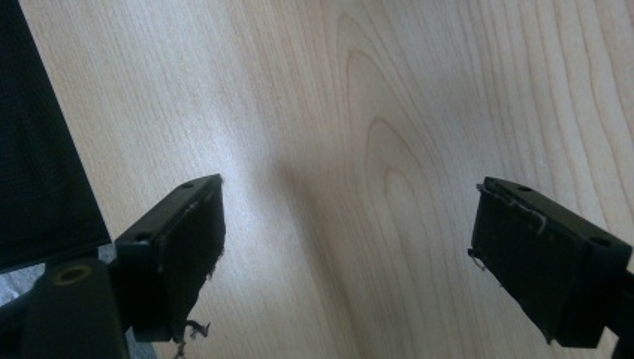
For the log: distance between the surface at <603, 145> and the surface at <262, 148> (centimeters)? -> 14.3
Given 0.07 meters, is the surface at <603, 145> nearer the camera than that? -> No
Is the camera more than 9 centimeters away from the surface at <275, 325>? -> Yes
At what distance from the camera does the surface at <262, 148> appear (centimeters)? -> 13.6
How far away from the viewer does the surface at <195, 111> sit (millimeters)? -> 135
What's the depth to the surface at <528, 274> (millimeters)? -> 77
